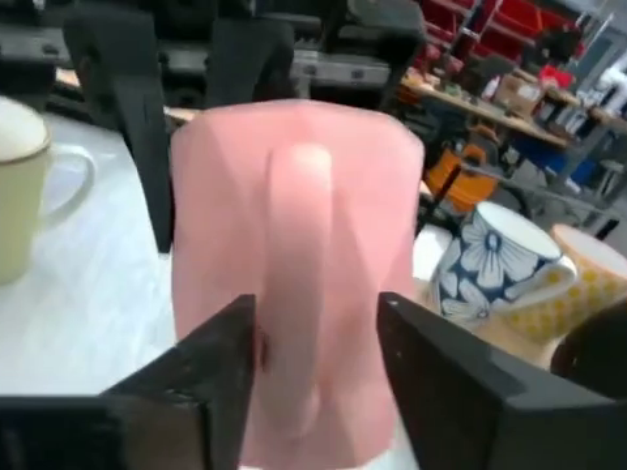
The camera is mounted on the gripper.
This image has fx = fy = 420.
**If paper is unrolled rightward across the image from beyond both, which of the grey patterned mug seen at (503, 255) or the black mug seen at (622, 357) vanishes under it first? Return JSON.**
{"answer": "the grey patterned mug"}

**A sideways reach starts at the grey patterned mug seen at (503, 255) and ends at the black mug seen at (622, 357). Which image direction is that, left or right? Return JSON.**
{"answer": "right"}

